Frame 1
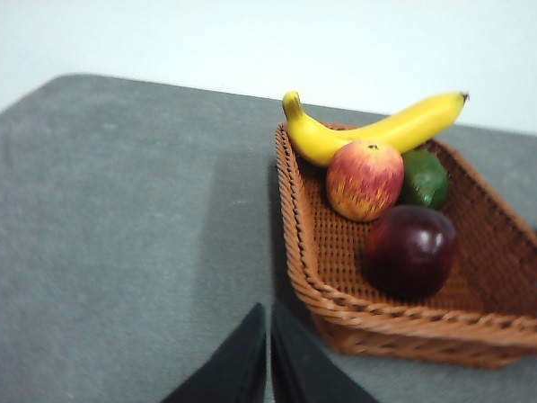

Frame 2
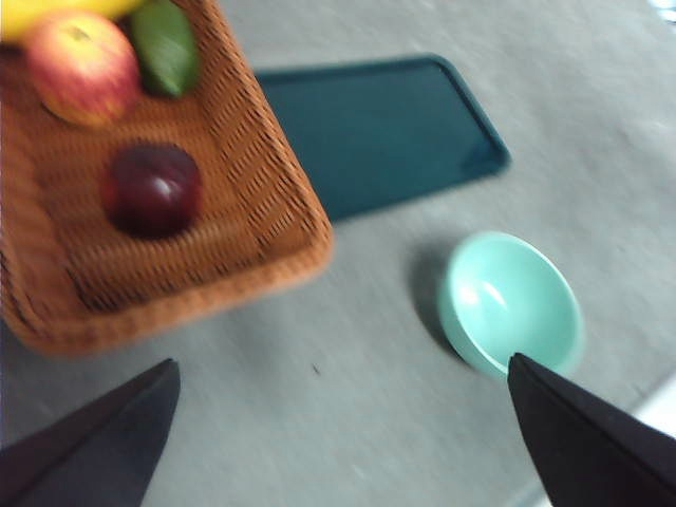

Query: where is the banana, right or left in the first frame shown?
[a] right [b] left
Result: a
